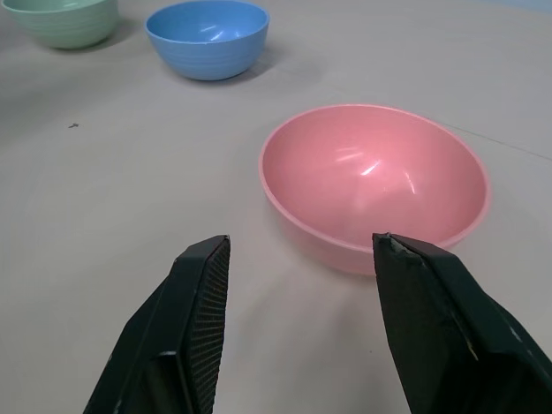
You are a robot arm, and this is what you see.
closest to lens, the spot at (364, 174) or the spot at (202, 345)	the spot at (202, 345)
more distant of the spot at (396, 190) / the spot at (200, 258)	the spot at (396, 190)
the spot at (366, 206) z distance from camera	25 cm
Euclidean distance the spot at (364, 174) to the spot at (248, 87)	18 cm
the spot at (248, 87) depth from viewpoint	38 cm
true distance the spot at (396, 190) to the spot at (268, 300)	12 cm
the spot at (268, 300) z distance from camera	21 cm
Euclidean the spot at (202, 345)–the spot at (200, 258)	2 cm
